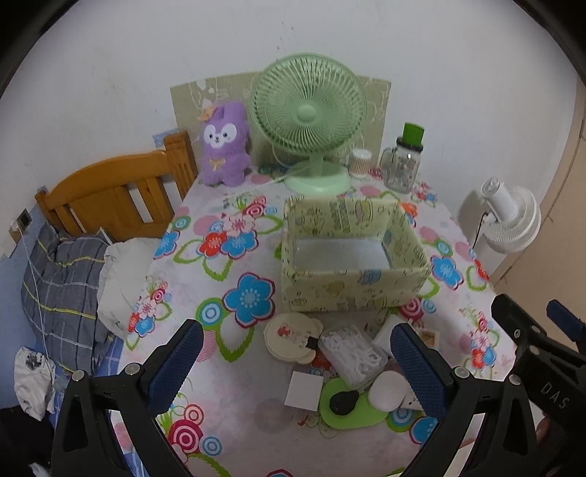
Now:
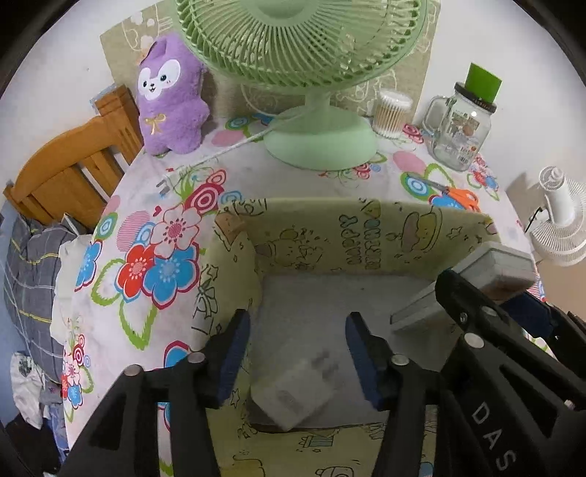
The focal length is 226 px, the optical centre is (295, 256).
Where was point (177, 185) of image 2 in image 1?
[234, 203]
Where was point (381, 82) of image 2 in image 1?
[354, 142]
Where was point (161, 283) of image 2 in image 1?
[234, 248]
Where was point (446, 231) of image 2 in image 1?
[376, 208]
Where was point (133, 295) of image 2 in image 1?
[213, 255]
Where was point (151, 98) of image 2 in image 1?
[216, 146]
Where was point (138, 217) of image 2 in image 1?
[208, 218]
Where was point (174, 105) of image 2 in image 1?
[231, 154]
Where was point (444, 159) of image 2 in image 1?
[394, 187]
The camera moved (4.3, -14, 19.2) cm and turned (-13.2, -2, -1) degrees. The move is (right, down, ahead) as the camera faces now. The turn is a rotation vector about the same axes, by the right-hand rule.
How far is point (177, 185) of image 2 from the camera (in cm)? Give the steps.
Same point in image 1: (234, 203)
Lens distortion: too large to triangulate
Depth ~ 27.4 cm
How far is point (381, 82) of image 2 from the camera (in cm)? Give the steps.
Same point in image 1: (354, 142)
Lens distortion: too large to triangulate
Depth ~ 29.0 cm
